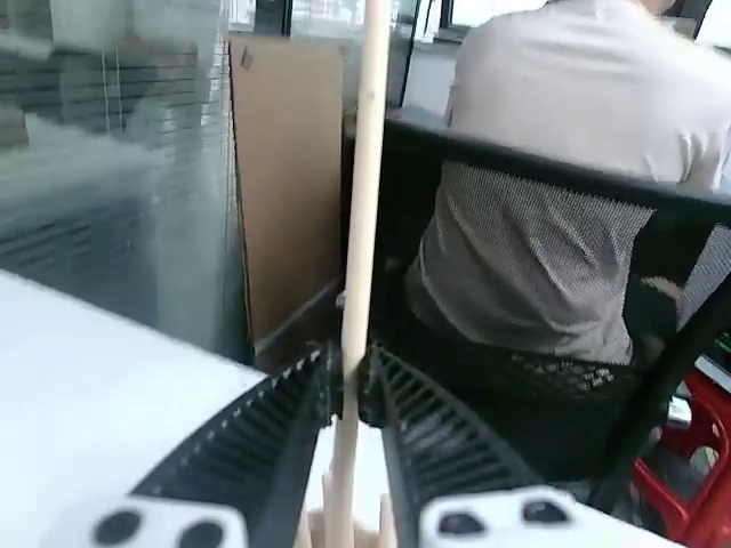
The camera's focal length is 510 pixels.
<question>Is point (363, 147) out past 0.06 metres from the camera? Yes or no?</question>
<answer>yes</answer>
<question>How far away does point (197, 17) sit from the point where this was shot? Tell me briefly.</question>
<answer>Approximately 1.011 metres.</answer>
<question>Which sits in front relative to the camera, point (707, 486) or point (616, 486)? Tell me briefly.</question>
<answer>It looks like point (616, 486) is nearer.</answer>
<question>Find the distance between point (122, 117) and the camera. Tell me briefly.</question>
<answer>The camera is 0.927 metres from point (122, 117).</answer>
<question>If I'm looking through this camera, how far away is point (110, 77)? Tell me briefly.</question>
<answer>0.886 metres from the camera.</answer>
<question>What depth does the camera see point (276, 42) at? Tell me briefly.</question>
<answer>Looks like 1.129 metres.</answer>
